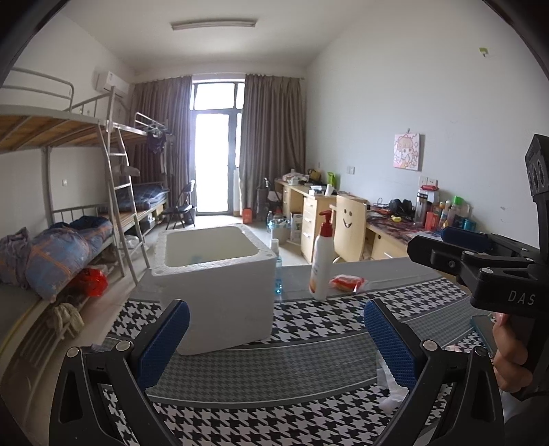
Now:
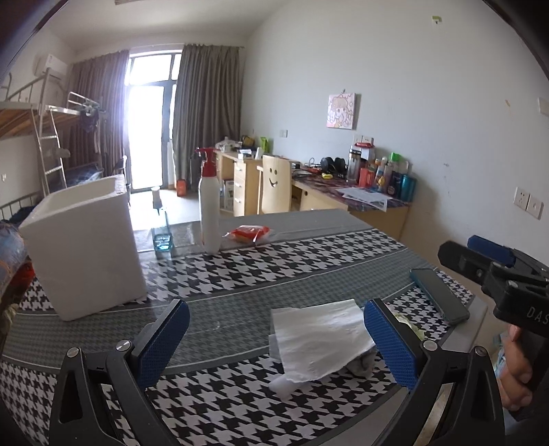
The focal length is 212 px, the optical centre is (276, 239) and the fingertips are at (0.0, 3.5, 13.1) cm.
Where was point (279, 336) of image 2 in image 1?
[386, 370]
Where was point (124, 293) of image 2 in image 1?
[252, 335]
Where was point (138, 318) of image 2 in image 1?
[266, 356]
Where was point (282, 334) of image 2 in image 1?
[388, 368]
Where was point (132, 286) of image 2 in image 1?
[261, 330]
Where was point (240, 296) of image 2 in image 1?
[350, 339]
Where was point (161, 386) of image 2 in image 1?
[298, 411]
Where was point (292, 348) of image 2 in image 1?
[395, 378]
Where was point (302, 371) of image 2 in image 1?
[402, 394]
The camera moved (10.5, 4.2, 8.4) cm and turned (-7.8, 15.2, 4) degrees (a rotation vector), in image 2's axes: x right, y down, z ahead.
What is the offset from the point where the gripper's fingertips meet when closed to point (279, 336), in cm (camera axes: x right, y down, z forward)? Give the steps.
Same point in image 1: (386, 370)
Lens distortion: too large to triangulate
Depth ≈ 22.5 cm
Right of the camera ≈ 0.4 cm
Down from the camera ≈ 11.2 cm
Offset = (right, down, depth) - fingertips = (0.4, 11.2, 22.5) - (0.0, 3.5, 13.1) = (0.4, 7.7, 9.4) cm
Between the fingers? no
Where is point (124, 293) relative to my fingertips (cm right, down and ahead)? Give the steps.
Same point in image 1: (252, 335)
Lens distortion: too large to triangulate
Depth ≈ 24.4 cm
Right of the camera ≈ -22.3 cm
Down from the camera ≈ 8.0 cm
Offset = (right, down, depth) - fingertips = (-22.3, 8.0, 24.4) - (0.0, 3.5, 13.1) = (-22.3, 4.5, 11.3) cm
Between the fingers? no
